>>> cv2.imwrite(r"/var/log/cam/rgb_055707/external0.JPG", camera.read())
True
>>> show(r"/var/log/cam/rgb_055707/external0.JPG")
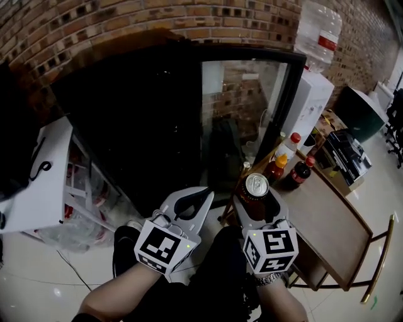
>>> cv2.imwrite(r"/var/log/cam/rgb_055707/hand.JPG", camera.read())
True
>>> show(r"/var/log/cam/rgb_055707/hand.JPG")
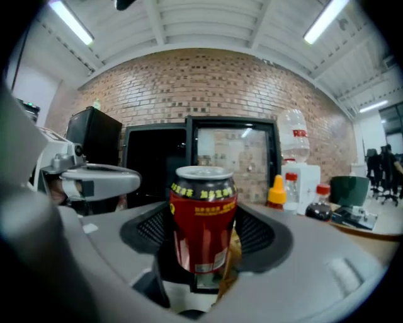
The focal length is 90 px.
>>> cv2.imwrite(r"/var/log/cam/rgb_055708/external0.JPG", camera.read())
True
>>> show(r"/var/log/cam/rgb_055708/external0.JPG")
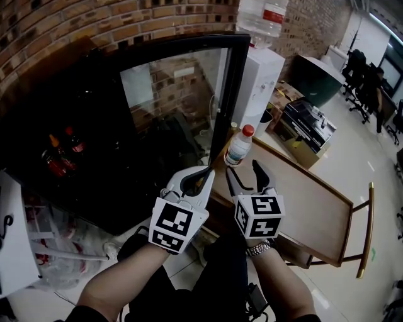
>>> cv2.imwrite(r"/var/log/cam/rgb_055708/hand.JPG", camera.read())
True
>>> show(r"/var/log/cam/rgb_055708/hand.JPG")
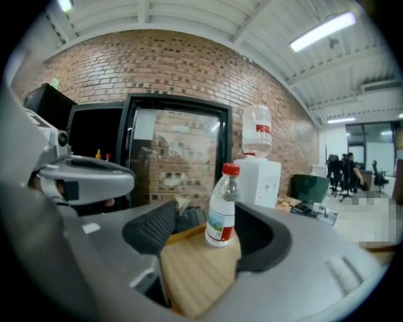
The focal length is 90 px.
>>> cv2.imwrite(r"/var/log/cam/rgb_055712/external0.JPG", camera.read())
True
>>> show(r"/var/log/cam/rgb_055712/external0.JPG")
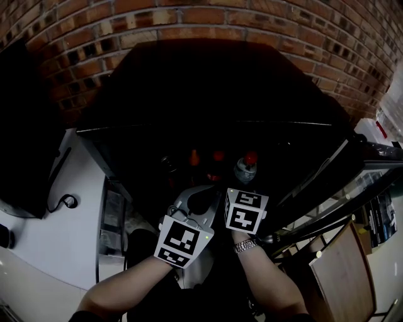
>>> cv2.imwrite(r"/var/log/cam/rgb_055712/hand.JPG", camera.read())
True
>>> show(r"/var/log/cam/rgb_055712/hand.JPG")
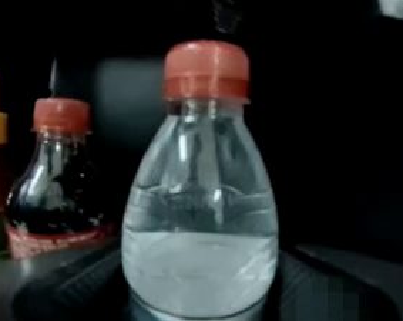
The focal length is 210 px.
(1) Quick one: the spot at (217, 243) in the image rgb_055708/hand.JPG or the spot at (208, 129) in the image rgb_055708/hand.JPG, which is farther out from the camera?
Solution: The spot at (208, 129) in the image rgb_055708/hand.JPG lies farther out.
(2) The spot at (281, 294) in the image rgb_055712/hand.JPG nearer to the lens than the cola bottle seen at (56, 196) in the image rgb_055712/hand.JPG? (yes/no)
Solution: yes
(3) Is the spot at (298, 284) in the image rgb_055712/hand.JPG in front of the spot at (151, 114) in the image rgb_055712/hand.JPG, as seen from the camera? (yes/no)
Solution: yes
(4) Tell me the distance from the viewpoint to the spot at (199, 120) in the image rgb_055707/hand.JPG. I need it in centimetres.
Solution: Depth: 35.9 centimeters.
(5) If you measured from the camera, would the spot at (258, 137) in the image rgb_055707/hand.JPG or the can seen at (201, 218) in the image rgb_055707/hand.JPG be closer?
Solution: The can seen at (201, 218) in the image rgb_055707/hand.JPG is closer to the camera.
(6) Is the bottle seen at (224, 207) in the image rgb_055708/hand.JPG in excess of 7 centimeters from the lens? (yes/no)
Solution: yes
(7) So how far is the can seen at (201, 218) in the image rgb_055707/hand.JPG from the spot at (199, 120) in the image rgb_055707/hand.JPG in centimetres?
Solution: Estimated: 35.4 centimeters.
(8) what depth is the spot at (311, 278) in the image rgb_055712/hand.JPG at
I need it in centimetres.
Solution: I'd say 6.6 centimeters.
